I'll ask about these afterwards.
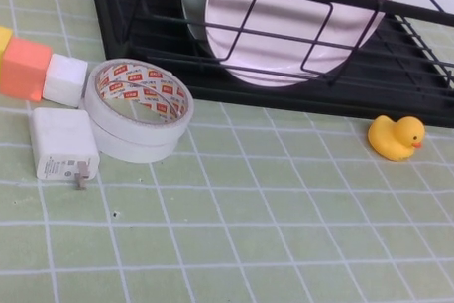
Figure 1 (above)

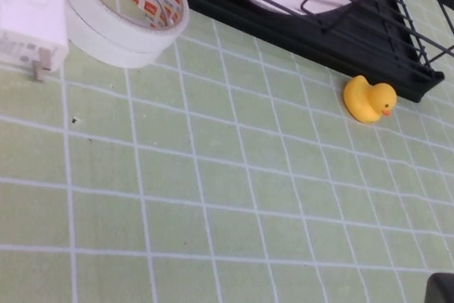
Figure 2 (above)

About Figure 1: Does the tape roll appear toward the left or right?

left

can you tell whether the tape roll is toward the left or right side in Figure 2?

left

